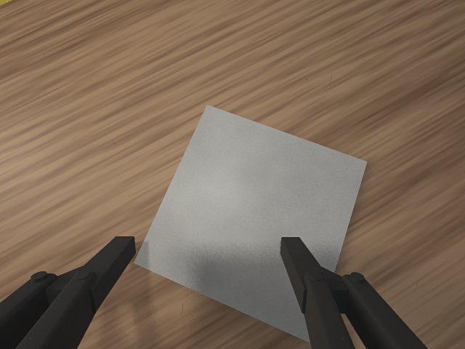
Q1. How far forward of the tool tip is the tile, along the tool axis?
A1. Approximately 0.019 meters.

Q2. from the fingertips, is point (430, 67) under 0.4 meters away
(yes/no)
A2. Yes.

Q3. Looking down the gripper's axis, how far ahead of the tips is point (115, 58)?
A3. Approximately 0.073 meters.

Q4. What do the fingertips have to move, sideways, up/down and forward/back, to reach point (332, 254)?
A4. Right 0.067 meters / down 0.011 meters / forward 0.008 meters.

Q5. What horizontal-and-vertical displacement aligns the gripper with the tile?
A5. Right 0.022 meters / up 0.008 meters.

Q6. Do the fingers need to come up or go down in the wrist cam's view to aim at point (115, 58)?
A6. Up.

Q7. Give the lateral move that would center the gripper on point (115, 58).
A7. Left 0.068 meters.

